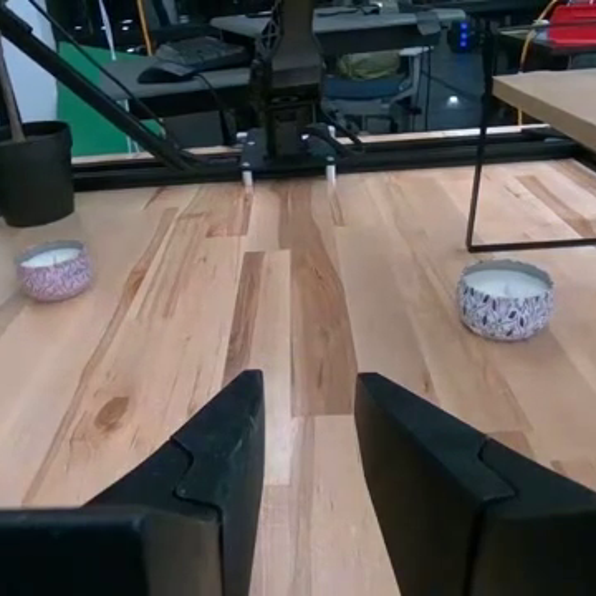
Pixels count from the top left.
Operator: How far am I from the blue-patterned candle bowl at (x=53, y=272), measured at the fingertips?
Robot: around 39 centimetres
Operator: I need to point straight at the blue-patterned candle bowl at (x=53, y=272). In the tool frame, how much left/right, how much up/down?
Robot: left: 19 centimetres / down: 8 centimetres
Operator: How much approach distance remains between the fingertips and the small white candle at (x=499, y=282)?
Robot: around 26 centimetres
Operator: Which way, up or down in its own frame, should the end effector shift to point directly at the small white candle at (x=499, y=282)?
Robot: down
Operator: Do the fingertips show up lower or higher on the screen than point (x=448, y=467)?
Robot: higher
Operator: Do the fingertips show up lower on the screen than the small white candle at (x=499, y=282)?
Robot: yes
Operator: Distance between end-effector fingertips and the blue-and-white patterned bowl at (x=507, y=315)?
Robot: around 28 centimetres
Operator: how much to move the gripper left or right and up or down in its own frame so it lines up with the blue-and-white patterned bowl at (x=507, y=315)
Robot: right: 14 centimetres / down: 8 centimetres
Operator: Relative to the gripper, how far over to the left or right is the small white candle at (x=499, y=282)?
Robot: right: 15 centimetres
